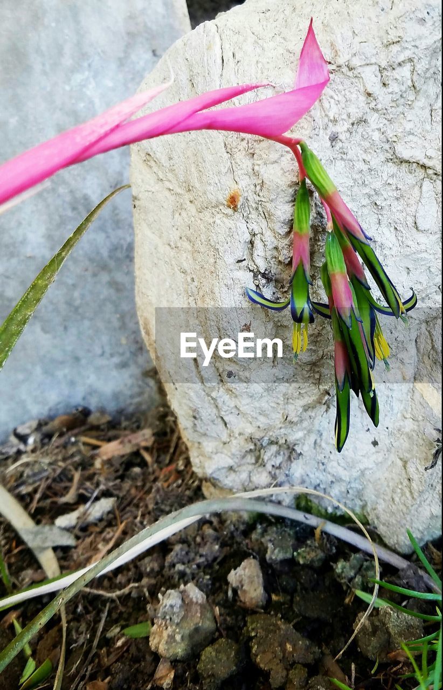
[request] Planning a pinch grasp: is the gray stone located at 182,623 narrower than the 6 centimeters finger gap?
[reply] Yep
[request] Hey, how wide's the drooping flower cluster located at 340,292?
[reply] 6.8 centimeters
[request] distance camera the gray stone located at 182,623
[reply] 30.7 centimeters
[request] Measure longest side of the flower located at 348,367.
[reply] 8.1 centimeters
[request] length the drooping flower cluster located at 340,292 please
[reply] 12.2 centimeters
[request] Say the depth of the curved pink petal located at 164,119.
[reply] 19.7 centimeters
